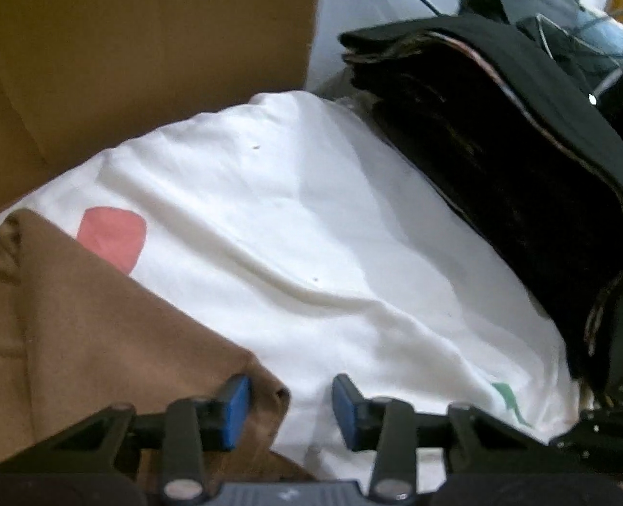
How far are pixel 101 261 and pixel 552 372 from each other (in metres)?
0.238

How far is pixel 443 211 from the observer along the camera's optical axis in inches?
8.27

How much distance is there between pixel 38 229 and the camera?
15.5 centimetres

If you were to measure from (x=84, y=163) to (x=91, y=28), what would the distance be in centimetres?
10.2

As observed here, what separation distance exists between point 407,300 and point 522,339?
0.226 ft

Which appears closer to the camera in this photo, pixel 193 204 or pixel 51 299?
pixel 51 299

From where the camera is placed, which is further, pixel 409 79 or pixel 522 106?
pixel 409 79

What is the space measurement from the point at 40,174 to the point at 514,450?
32.9 centimetres

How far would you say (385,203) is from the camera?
0.212 m

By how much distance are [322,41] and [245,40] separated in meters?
0.078

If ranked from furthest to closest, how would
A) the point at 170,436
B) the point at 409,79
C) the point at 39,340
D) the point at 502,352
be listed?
the point at 409,79
the point at 502,352
the point at 39,340
the point at 170,436

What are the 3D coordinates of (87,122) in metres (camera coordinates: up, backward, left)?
(0.102, -0.215, 0.163)

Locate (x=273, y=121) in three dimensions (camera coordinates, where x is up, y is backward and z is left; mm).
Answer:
(91, -234, 25)

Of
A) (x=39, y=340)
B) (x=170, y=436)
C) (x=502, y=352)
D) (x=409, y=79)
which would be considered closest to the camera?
(x=170, y=436)

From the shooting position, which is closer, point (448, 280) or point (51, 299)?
point (51, 299)

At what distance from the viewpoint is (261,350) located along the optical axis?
157mm

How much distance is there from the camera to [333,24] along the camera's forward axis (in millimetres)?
266

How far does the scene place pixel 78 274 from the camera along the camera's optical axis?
14.4 centimetres

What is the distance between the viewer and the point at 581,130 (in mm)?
125

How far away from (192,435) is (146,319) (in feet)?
0.270

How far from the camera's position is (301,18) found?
229mm

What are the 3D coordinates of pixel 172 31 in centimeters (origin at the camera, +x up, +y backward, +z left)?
(15.2, -19.4, 9.0)

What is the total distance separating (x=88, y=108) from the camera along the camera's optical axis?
0.679ft
